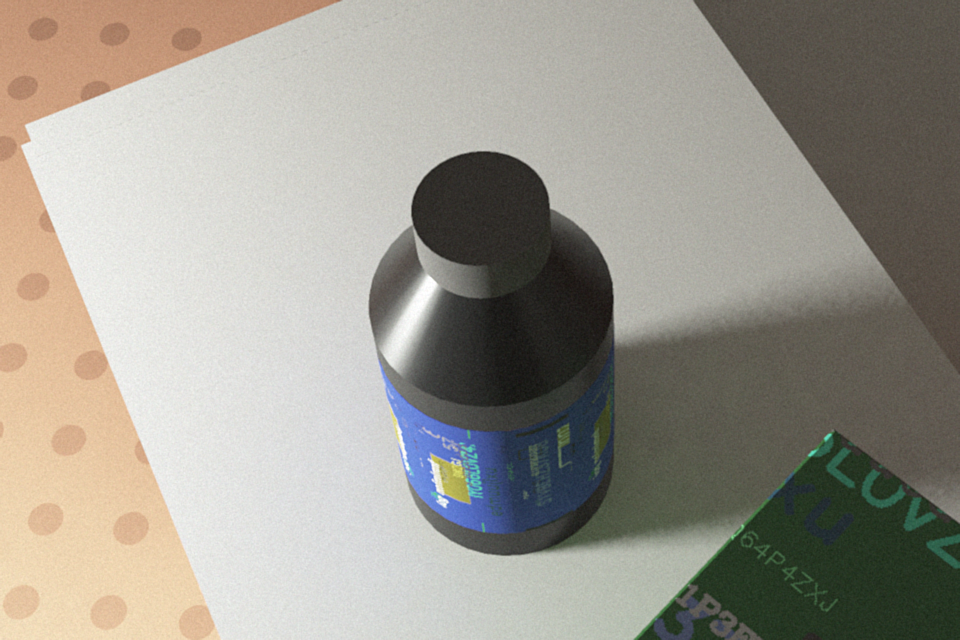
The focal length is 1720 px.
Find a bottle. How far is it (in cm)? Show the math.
Location: (497, 357)
Opposite edges: (377, 353), (613, 353)
Size in pixels = 613 − 377 = 236 px
Physical size ≈ 5.5 cm
Distance from the camera = focal length × physical size / size in pixels = 1720 × 5.5 / 236 = 40.1 cm
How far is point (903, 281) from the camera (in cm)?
73.2
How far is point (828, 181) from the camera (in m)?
0.684
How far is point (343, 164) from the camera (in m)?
0.530
